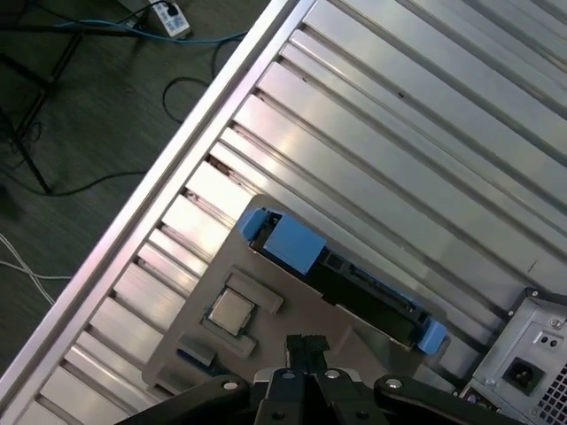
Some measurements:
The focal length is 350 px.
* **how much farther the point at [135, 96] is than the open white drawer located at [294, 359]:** not in the image
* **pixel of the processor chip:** [231, 312]
